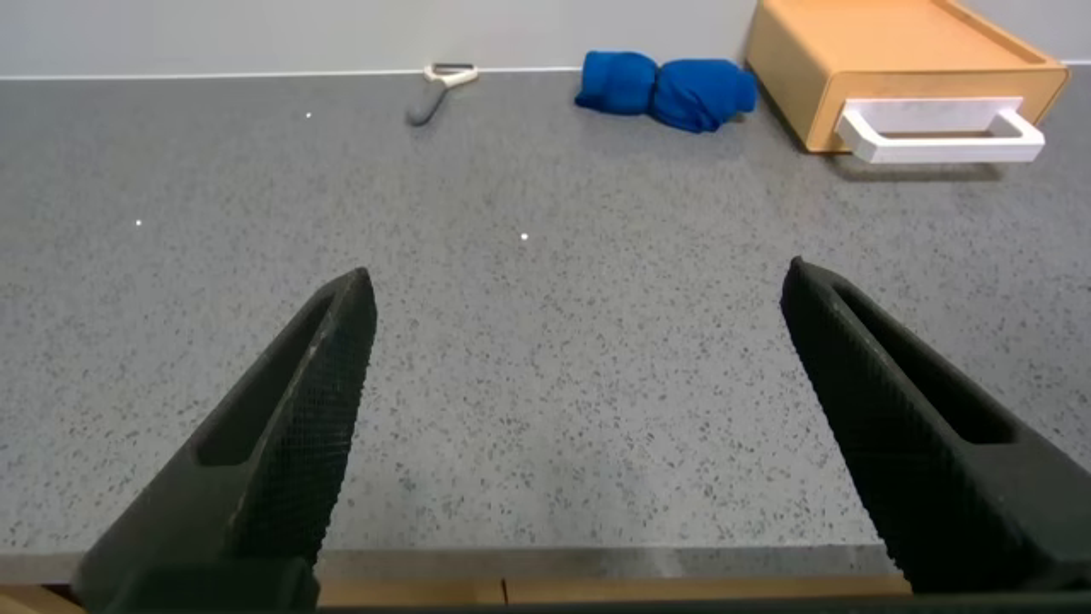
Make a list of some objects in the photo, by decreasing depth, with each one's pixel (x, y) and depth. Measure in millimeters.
1. vegetable peeler: [440, 77], 618 mm
2. blue cloth: [699, 96], 527 mm
3. wooden box: [812, 57], 486 mm

